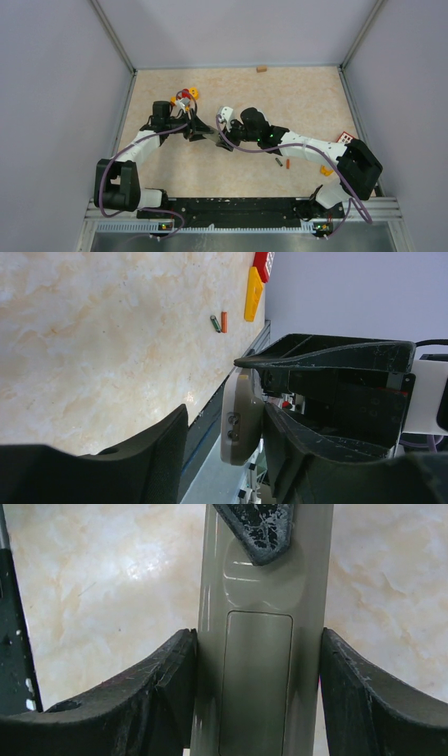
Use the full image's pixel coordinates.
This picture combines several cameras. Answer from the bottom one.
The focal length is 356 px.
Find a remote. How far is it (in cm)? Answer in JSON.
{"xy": [260, 671], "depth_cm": 12.6}
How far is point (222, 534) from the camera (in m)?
0.127
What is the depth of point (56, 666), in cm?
29.7
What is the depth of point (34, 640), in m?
0.303
